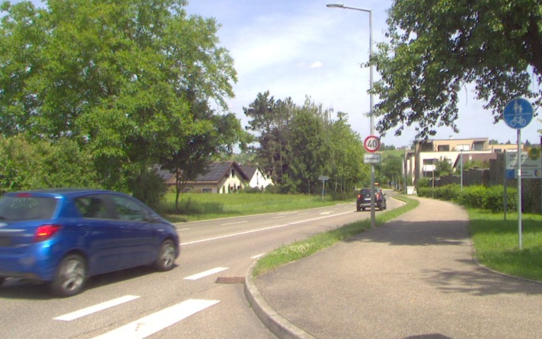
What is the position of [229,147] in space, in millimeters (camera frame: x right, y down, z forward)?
(-2420, -1266, 30594)

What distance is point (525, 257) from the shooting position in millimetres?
8911

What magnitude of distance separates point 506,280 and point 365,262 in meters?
2.99

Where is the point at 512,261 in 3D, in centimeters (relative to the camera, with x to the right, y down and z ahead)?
(412, 151, 859)

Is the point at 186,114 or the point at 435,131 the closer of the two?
the point at 435,131

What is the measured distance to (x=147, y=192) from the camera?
25.0 metres

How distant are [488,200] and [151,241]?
2081 cm

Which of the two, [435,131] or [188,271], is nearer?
[188,271]

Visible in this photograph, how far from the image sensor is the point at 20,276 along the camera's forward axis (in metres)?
6.54

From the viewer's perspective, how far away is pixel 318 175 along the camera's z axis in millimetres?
70132

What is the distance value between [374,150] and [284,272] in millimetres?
10524

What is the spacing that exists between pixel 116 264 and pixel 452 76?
353 inches

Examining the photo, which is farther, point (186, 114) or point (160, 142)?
point (160, 142)

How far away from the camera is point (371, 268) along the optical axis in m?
8.60

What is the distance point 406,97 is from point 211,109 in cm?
1899

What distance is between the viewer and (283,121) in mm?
74250

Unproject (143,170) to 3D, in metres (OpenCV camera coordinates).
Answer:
(-5.73, 0.04, 23.29)

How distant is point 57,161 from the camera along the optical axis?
19.8 meters

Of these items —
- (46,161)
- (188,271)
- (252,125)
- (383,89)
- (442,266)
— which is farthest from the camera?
(252,125)

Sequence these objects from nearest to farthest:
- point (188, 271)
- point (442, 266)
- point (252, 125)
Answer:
point (442, 266)
point (188, 271)
point (252, 125)

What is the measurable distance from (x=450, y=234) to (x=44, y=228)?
11744mm

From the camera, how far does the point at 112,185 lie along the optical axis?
22.4 metres

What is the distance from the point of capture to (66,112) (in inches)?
960
